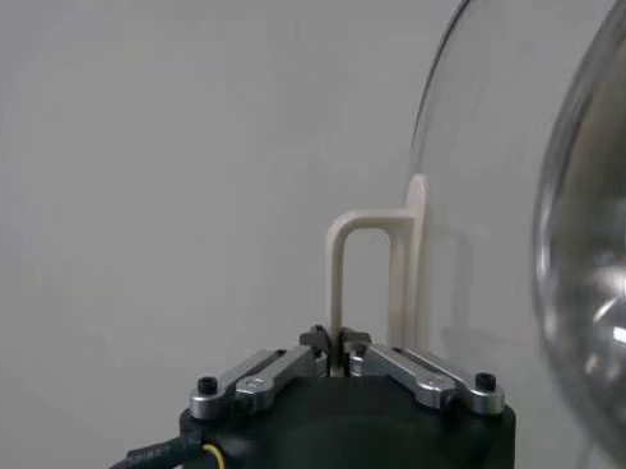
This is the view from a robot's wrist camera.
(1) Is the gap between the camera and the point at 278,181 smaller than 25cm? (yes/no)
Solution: no
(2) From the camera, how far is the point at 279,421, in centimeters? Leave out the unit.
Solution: 14.3
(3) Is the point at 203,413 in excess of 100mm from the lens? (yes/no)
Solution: yes
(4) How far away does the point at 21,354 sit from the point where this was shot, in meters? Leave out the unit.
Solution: 0.539
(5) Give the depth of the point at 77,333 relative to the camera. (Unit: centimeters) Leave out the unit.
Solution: 53.3
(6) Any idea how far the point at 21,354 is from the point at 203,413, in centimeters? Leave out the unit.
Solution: 53.2
